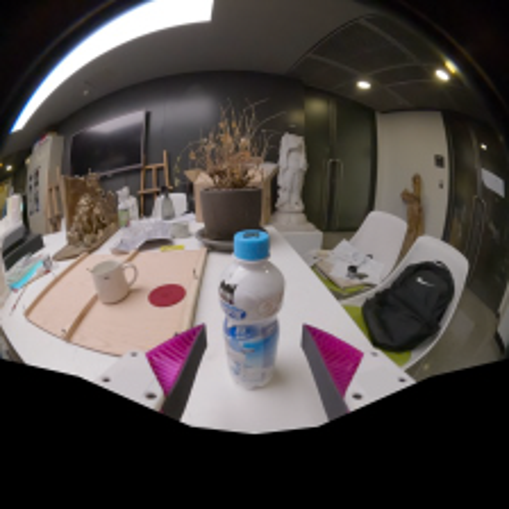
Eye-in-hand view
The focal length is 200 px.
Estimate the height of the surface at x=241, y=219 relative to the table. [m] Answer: 0.104 meters.
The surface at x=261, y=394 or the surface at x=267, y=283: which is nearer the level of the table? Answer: The surface at x=261, y=394.
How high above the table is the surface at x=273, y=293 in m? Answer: 0.161 meters.
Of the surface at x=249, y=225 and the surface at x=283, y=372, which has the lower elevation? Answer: The surface at x=283, y=372.
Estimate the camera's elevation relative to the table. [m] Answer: 0.256 meters.
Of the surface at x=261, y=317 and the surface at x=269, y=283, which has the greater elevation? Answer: The surface at x=269, y=283.
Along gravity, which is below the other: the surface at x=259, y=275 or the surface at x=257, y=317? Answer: The surface at x=257, y=317.
